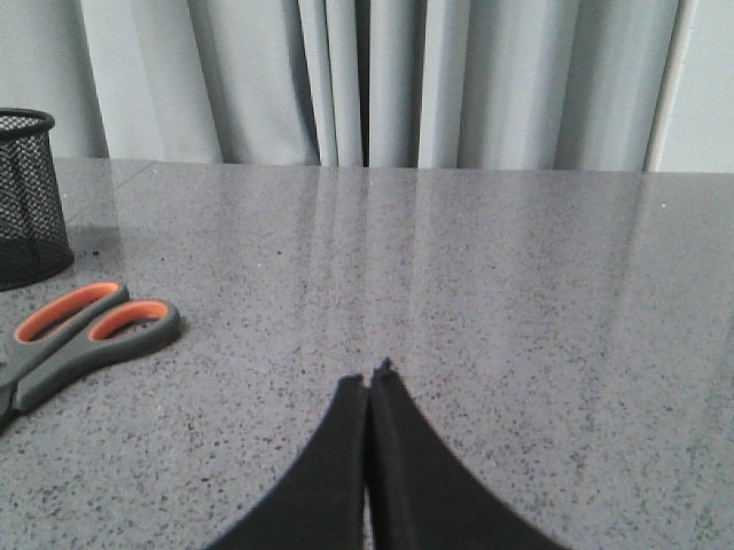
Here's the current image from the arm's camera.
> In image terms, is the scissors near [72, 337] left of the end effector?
yes
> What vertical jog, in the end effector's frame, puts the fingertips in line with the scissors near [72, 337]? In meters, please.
down: 0.065 meters
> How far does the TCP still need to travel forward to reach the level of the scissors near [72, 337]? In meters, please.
0.159 meters
